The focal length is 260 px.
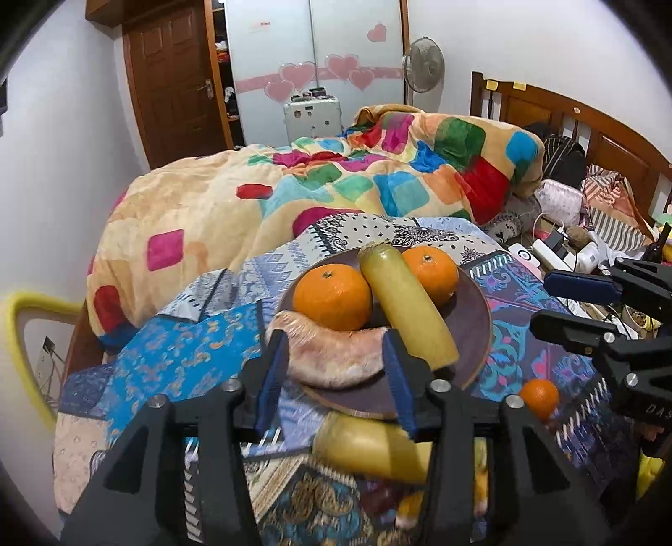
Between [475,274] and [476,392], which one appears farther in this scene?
[475,274]

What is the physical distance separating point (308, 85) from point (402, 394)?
205.3cm

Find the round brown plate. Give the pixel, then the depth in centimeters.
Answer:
(473,332), 19.6 centimeters

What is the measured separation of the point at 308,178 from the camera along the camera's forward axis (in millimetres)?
622

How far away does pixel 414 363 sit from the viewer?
9.0 centimetres

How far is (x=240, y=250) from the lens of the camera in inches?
16.91

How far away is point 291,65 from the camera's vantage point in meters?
1.414

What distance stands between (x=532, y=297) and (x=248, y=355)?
0.306 metres

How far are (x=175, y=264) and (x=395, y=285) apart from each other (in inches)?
15.87

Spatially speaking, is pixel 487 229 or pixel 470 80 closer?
pixel 487 229

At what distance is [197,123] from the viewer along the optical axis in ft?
6.094

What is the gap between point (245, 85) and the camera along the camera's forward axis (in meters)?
1.413

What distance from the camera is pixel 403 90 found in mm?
1735

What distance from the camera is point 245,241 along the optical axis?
43.9cm

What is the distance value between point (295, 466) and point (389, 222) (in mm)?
359

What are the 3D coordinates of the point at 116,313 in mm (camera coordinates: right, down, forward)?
(-485, 95, 410)

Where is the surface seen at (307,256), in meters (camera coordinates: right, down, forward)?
(-0.044, -0.021, 0.386)

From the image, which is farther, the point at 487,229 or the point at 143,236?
the point at 487,229
